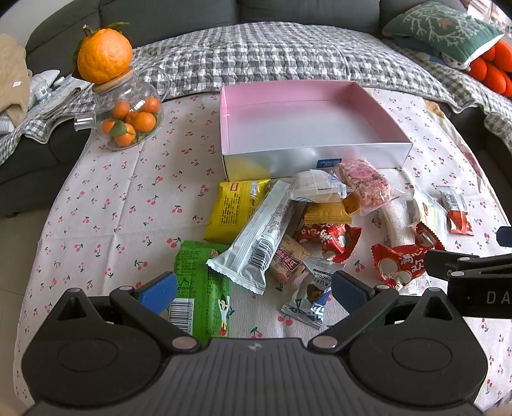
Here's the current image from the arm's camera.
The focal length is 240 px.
<question>Is the yellow packet at [329, 212] small enough across to fit a 0.028 m opening? Reply YES or NO.</question>
<answer>YES</answer>
<question>What's the spatial distance between the yellow packet at [329, 212] and the green packet at [200, 309]? Give it in m.</question>
<answer>0.129</answer>
<question>I need to know which is nearer the camera, the pink box or the green packet at [200, 309].</question>
<answer>green packet</answer>
